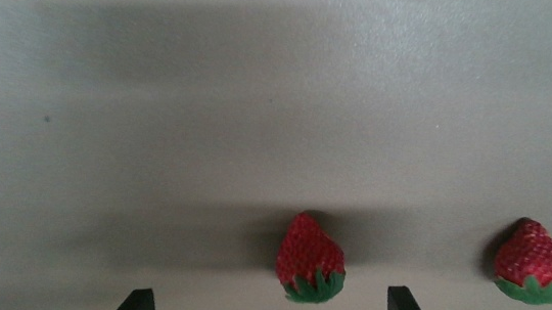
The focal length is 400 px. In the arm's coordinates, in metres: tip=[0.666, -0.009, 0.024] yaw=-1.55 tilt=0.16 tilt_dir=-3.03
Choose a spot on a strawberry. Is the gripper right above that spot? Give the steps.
Strawberry: pixel (310, 268)
Where the gripper would land: (274, 255)
Gap right in the picture ≈ 0.016 m
Gap up in the picture ≈ 0.010 m, ignoring height (the point only appears below the landing spot because of the viewpoint)
Picture right, in the arm's axes = (cos(yaw), sin(yaw)) = (cos(-1.55), sin(-1.55)) = (0.021, -1.000)
Picture up, in the arm's axes = (-sin(yaw), cos(yaw)) = (1.000, 0.021)
Move = gap right * picture right + gap up * picture up = 0.016 * (0.021, -1.000) + 0.010 * (1.000, 0.021) = (0.010, -0.016) m
Goal = tip + move = (0.666, -0.009) + (0.010, -0.016) = (0.676, -0.025) m
Length of the move = sqrt(0.010^2 + (-0.016)^2) = 0.019 m
Lined up (within 0.02 m)? 0.019 < 0.02, so yes
